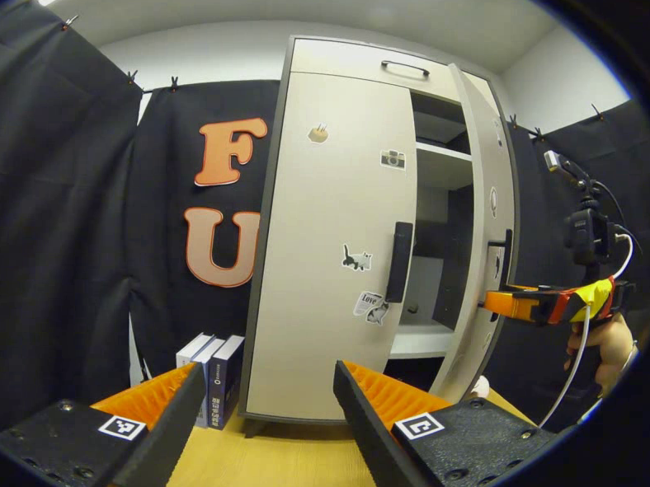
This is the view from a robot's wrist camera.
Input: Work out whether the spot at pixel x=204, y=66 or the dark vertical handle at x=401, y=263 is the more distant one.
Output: The spot at pixel x=204, y=66
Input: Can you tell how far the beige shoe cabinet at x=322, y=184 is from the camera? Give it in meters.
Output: 0.434 m
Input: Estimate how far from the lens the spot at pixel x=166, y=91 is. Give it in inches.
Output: 34.2 in
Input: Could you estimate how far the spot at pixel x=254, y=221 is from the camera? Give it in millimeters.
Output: 888 mm
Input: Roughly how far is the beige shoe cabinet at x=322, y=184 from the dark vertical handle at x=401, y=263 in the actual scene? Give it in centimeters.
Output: 19.5 cm
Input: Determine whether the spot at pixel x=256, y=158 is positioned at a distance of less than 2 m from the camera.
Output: Yes
